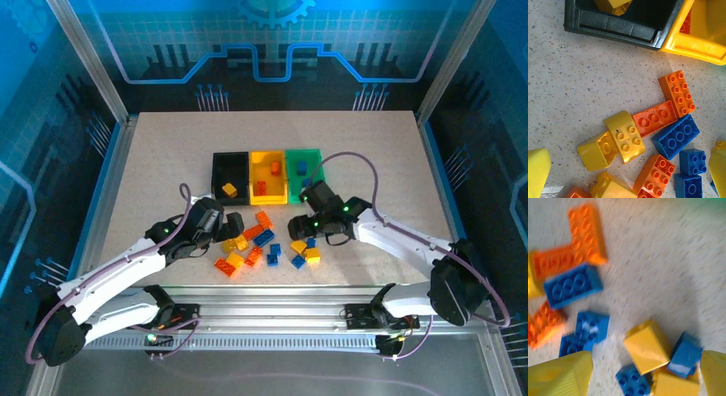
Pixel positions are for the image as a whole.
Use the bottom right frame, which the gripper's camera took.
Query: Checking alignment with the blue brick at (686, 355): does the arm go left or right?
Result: right
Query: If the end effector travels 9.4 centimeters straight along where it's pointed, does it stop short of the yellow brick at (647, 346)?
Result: No.
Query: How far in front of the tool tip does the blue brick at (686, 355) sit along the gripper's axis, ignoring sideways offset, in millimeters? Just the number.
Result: 38
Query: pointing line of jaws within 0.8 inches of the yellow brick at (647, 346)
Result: No.
